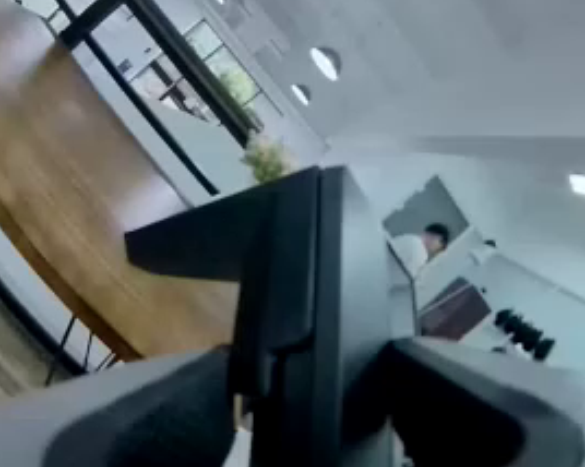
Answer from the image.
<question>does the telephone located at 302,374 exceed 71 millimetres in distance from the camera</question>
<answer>yes</answer>
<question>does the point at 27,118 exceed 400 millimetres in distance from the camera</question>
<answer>yes</answer>
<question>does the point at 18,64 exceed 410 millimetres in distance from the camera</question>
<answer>yes</answer>
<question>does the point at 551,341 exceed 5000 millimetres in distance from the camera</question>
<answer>no</answer>
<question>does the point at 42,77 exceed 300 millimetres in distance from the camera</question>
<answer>yes</answer>
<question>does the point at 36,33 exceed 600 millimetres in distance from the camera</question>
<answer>yes</answer>
